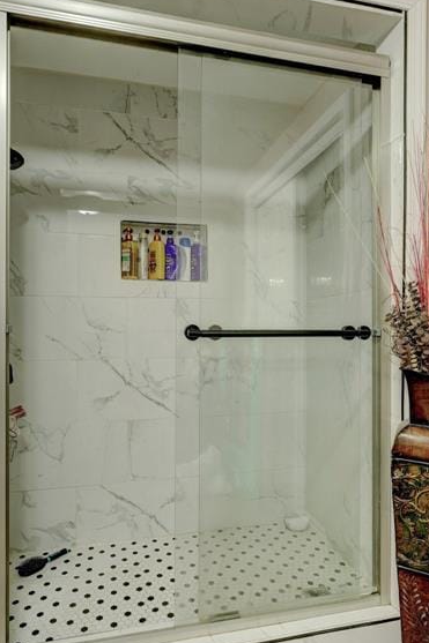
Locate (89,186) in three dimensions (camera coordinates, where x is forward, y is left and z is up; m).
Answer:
(1.99, 0.57, 0.62)

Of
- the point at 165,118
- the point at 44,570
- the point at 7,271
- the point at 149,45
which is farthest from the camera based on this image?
the point at 165,118

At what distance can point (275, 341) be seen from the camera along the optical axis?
1.47 metres

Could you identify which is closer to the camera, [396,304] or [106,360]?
[396,304]

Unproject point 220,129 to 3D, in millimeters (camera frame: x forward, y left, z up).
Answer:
(1421, -16, 613)

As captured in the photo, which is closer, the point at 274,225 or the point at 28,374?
the point at 274,225

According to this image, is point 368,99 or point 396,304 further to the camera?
point 368,99

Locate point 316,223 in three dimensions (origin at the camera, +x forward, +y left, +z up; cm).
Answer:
(156, -35, 34)

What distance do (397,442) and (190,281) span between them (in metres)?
0.84

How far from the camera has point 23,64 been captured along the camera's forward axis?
1575 millimetres

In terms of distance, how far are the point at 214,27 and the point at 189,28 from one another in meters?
0.08

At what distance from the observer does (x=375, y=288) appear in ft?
4.93

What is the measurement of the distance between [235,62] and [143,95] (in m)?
0.80

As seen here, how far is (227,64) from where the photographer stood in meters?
1.38

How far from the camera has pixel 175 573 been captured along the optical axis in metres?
1.63

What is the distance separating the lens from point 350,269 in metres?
1.54

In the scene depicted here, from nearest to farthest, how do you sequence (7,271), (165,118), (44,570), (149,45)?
(7,271) → (149,45) → (44,570) → (165,118)

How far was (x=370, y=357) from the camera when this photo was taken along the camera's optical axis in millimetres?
1514

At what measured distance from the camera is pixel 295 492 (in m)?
1.61

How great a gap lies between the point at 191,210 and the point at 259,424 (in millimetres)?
757

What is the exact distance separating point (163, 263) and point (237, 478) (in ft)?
3.39

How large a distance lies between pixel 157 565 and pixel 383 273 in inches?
56.5

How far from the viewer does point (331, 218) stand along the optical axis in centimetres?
156
